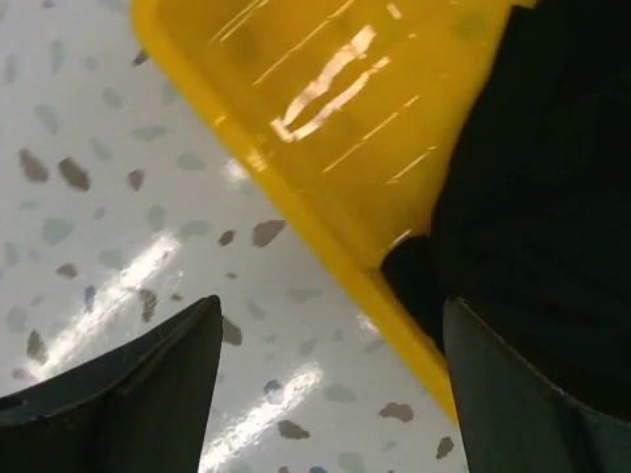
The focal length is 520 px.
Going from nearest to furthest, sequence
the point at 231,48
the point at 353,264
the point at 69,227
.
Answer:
the point at 353,264, the point at 231,48, the point at 69,227

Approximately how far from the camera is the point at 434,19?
0.848ft

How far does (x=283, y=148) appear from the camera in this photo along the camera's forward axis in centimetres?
27.3

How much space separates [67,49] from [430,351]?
239 millimetres

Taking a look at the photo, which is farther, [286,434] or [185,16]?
[286,434]

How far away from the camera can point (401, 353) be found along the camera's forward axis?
228 millimetres

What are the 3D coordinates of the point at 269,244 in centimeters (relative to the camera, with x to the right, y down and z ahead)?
(-2.5, 0.4, 28.6)

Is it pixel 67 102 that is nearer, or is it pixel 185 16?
pixel 185 16

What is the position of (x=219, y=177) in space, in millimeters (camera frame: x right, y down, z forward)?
(-51, -32, 282)

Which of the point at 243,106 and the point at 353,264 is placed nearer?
the point at 353,264

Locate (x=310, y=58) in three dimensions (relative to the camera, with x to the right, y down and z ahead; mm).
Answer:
(-3, -90, 265)

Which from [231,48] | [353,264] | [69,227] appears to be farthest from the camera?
[69,227]

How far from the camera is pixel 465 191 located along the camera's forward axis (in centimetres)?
24.1

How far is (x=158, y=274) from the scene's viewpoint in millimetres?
293

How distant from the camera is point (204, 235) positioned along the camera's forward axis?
0.942ft

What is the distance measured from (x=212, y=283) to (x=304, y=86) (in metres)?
0.118

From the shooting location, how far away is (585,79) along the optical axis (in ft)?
0.746

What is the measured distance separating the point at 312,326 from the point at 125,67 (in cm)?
17.0

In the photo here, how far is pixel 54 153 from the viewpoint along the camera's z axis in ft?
0.936

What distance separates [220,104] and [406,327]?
0.402 ft

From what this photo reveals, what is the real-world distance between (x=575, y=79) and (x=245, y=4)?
6.30 inches

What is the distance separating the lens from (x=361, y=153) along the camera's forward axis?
0.271 m

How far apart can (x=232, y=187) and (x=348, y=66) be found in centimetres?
8.8
